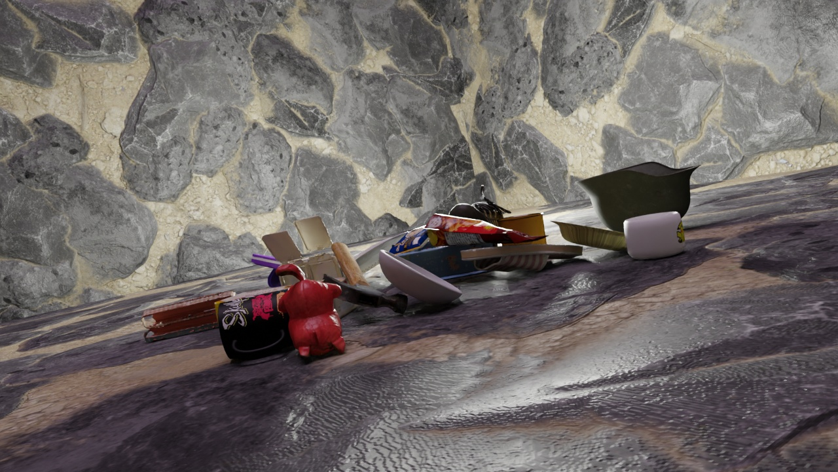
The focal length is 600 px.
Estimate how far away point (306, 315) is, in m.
0.734
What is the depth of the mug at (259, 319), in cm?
84.7
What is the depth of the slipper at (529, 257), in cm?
114.2
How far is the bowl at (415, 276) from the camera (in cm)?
96.8
